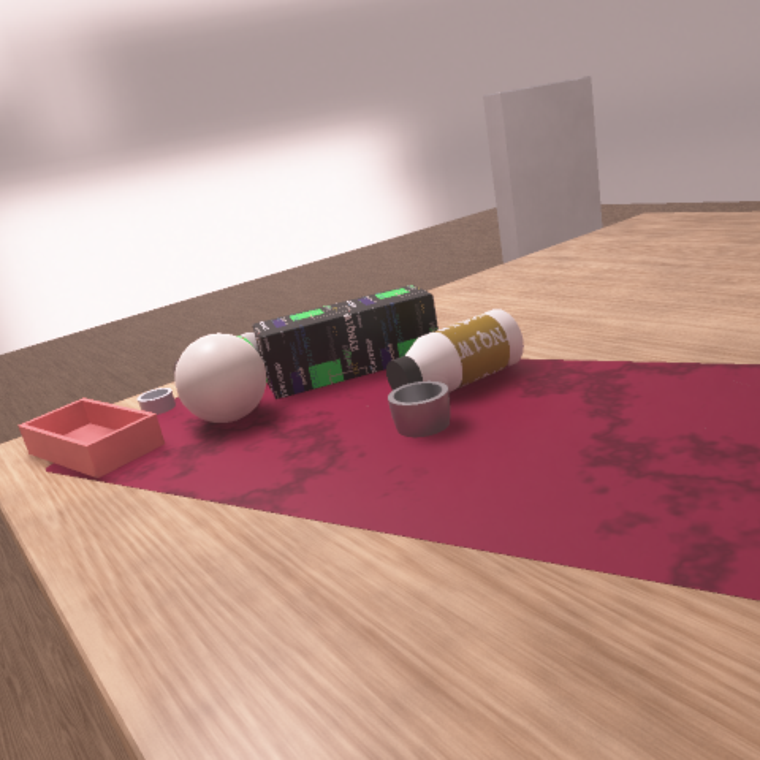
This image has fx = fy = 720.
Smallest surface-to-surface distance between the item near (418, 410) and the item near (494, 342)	4 millimetres
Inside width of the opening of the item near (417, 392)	35 millimetres
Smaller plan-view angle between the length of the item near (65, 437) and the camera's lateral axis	40°
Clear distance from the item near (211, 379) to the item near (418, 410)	118 millimetres
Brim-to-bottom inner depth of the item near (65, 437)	22 millimetres
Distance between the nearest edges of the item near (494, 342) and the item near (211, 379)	102 millimetres
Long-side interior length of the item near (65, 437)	107 millimetres
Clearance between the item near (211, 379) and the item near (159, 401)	50 millimetres
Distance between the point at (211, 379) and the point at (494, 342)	221 millimetres
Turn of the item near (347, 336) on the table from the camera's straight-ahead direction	76°
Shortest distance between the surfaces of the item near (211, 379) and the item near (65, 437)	22 millimetres
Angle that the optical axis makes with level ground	19°
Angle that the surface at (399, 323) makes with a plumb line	0°
